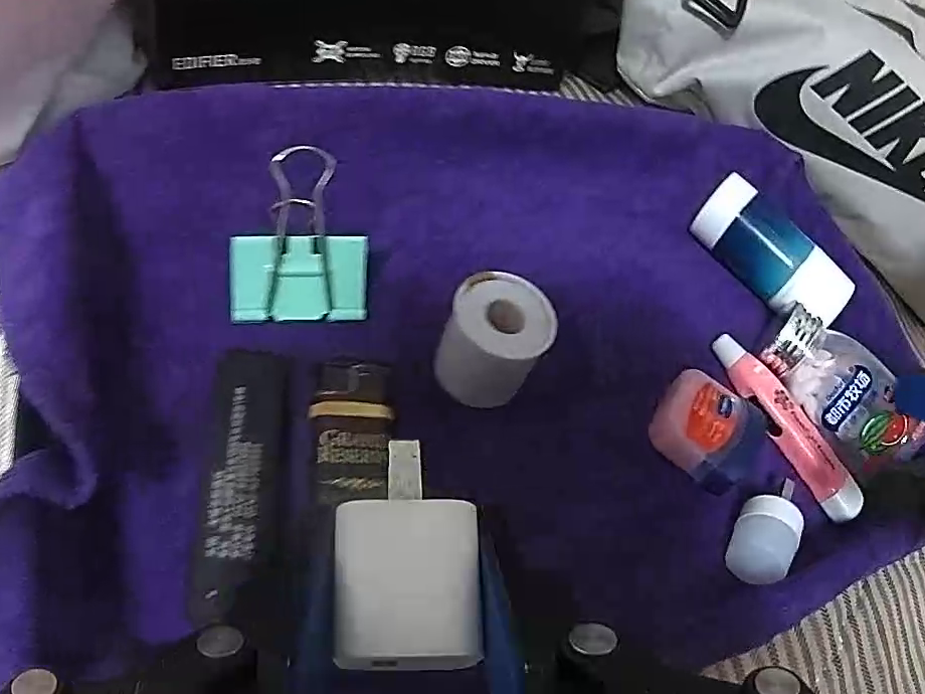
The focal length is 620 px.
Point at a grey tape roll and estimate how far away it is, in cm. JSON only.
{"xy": [494, 340], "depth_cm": 16.6}
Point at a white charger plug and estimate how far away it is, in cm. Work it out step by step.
Position in the image: (406, 581)
Edges: (332, 555), (481, 555)
Size in pixels = 481 - 332 = 149 px
True size ≈ 2.5 cm
Depth = focal length × true size / size in pixels = 620 × 2.5 / 149 = 10.4 cm
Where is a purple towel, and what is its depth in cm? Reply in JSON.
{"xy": [513, 190], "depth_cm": 24.0}
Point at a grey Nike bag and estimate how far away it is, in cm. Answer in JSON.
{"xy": [864, 99], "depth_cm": 22.1}
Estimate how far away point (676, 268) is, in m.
0.239
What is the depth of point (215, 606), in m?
0.134
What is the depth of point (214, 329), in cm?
18.3
